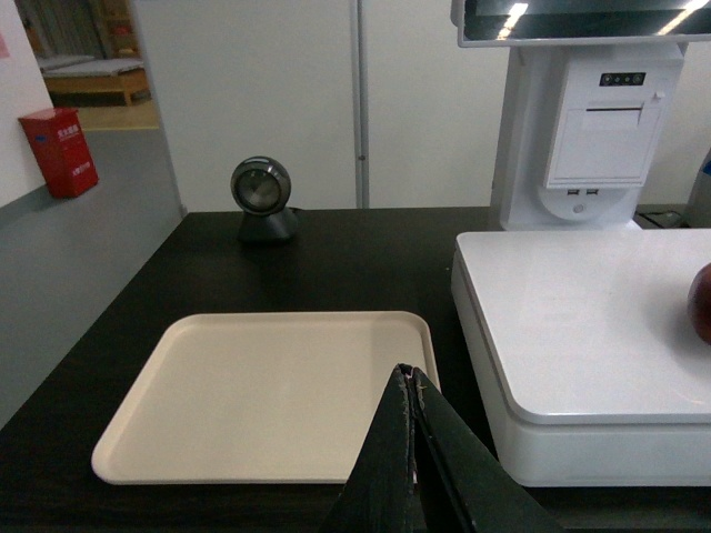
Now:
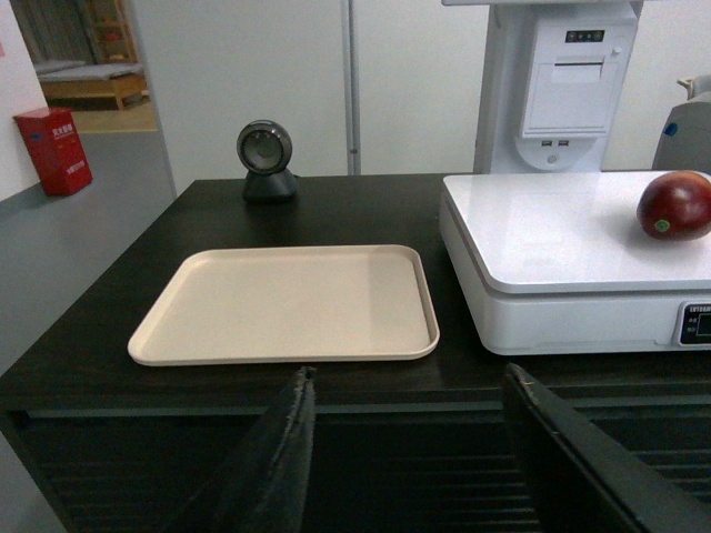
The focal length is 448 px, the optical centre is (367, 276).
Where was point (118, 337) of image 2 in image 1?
[85, 435]
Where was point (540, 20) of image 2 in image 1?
[571, 61]
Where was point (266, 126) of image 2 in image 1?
[262, 164]
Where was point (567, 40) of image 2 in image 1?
[601, 83]
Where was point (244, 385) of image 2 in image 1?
[223, 513]
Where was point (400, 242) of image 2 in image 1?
[408, 306]
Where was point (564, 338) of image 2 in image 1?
[600, 471]
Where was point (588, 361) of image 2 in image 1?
[626, 491]
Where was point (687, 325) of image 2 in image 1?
out of view
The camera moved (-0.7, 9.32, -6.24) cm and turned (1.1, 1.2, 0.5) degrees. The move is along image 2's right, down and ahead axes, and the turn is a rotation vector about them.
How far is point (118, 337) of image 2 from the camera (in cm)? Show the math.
Same point in image 1: (85, 435)
Lens distortion: small
With the camera's turn undone = (85, 435) rotated by (-1.1, -1.2, -0.5) degrees = (71, 450)
Shift in y = 450 − 337 = 113 px
Pixels from centre = 450 − 276 = 174 px
Depth = (focal length × move down − pixels from centre × move ahead) / shift = (448 × 9.32 − 174 × (-6.24)) / 113 = (4175.36 − (-1085.76)) / 113 = 5261.12 / 113 = 46.6 cm
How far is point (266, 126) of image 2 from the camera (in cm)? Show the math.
Same point in image 1: (262, 164)
Lens distortion: small
With the camera's turn undone = (262, 164) rotated by (-1.1, -1.2, -0.5) degrees = (252, 174)
Shift in y = 174 − 126 = 48 px
Pixels from centre = 174 − 276 = -102 px
Depth = (focal length × move down − pixels from centre × move ahead) / shift = (448 × 9.32 − (-102) × (-6.24)) / 48 = (4175.36 − 636.48) / 48 = 3538.88 / 48 = 73.7 cm
